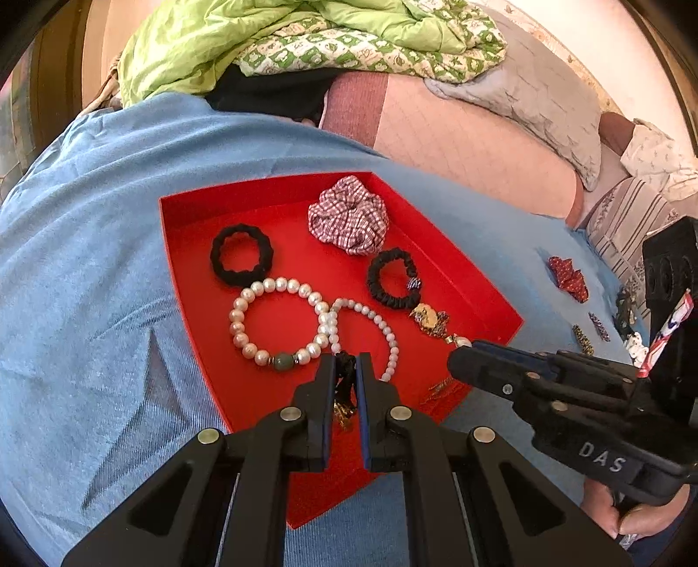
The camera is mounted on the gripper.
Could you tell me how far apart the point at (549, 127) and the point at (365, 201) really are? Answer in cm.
62.9 cm.

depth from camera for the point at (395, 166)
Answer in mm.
432 mm.

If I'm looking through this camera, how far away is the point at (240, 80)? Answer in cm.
37.1 cm.

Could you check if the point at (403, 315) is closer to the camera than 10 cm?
No.

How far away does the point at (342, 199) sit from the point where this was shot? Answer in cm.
23.9 cm.

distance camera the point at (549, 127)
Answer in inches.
17.2 in.

